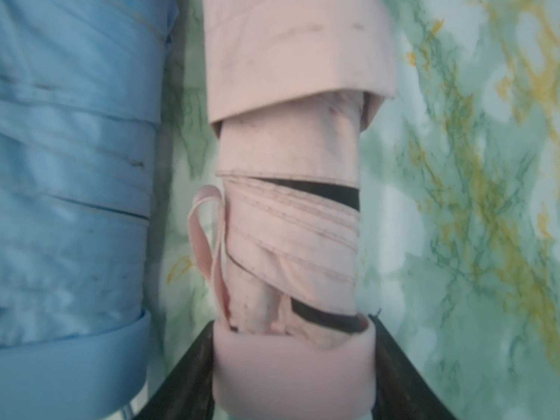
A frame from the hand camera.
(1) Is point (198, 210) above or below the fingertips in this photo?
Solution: above
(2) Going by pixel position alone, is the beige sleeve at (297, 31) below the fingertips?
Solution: no
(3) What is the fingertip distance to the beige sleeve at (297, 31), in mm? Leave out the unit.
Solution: 95
